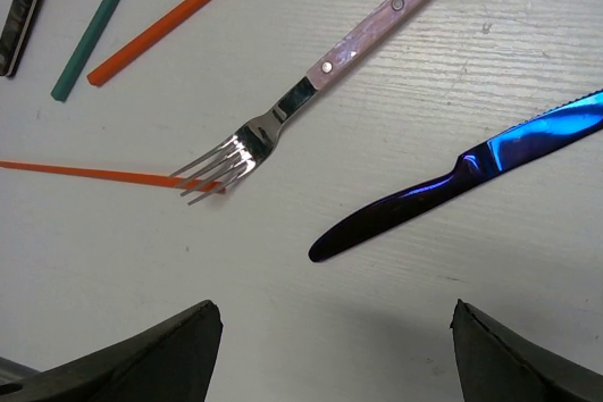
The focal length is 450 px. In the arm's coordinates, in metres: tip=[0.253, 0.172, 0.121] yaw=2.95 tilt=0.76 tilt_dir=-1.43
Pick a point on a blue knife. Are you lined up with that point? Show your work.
Blue knife: pixel (525, 142)
Where the gripper would land, going straight down: (401, 258)
Offset right in the image ≈ 0.062 m
Offset up in the image ≈ 0.063 m
Image right, in the arm's axes = (cos(yaw), sin(yaw)) = (cos(2.95), sin(2.95)) = (-0.982, 0.190)
Image up, in the arm's axes = (-sin(yaw), cos(yaw)) = (-0.190, -0.982)
Move = offset right × image right + offset up × image up = 0.062 × (-0.982, 0.190) + 0.063 × (-0.190, -0.982) = (-0.073, -0.050) m
Target = tip + move = (0.253, 0.172) + (-0.073, -0.050) = (0.180, 0.122) m
Distance to move = √((-0.073)² + (-0.050)²) = 0.088 m
Lined up (within 0.02 m)? 0.088 ≥ 0.02, so no
